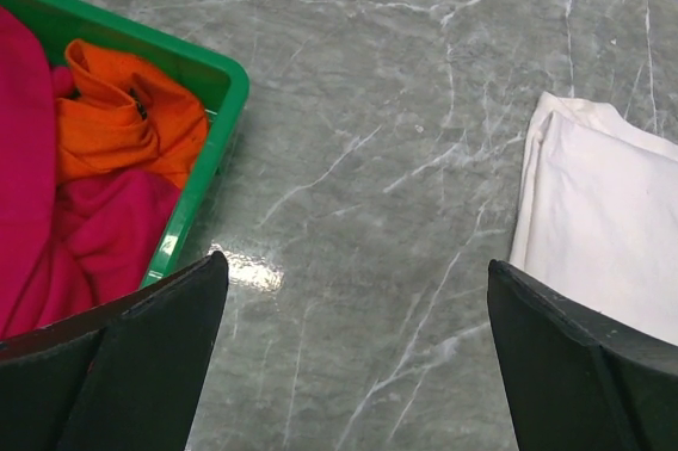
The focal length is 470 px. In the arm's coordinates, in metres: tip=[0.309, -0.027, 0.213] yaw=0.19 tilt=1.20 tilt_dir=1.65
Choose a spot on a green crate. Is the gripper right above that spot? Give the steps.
Green crate: at (59, 18)
Going straight down, the gripper lands at: (289, 316)
Error right in the picture ~ -0.162 m
Error up in the picture ~ 0.173 m
Picture right, in the arm's axes = (cos(yaw), sin(yaw)) = (cos(0.19), sin(0.19)) = (0.982, 0.189)
Picture up, in the arm's axes = (-sin(yaw), cos(yaw)) = (-0.189, 0.982)
Move = error right * picture right + error up * picture up = -0.162 * (0.982, 0.189) + 0.173 * (-0.189, 0.982) = (-0.192, 0.139) m
Goal = tip + move = (0.309, -0.027) + (-0.192, 0.139) = (0.117, 0.112) m
Distance to move = sqrt((-0.192)**2 + 0.139**2) = 0.237 m
Lined up (within 0.02 m)? 0.237 >= 0.02, so no
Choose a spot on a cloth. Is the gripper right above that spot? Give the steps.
Cloth: at (133, 119)
Going straight down, the gripper lands at: (289, 316)
Error right in the picture ~ -0.113 m
Error up in the picture ~ 0.116 m
Picture right, in the arm's axes = (cos(yaw), sin(yaw)) = (cos(0.19), sin(0.19)) = (0.982, 0.189)
Picture up, in the arm's axes = (-sin(yaw), cos(yaw)) = (-0.189, 0.982)
Move = error right * picture right + error up * picture up = -0.113 * (0.982, 0.189) + 0.116 * (-0.189, 0.982) = (-0.133, 0.093) m
Goal = tip + move = (0.309, -0.027) + (-0.133, 0.093) = (0.176, 0.066) m
Distance to move = sqrt((-0.133)**2 + 0.093**2) = 0.162 m
Lined up (within 0.02 m)? 0.162 >= 0.02, so no
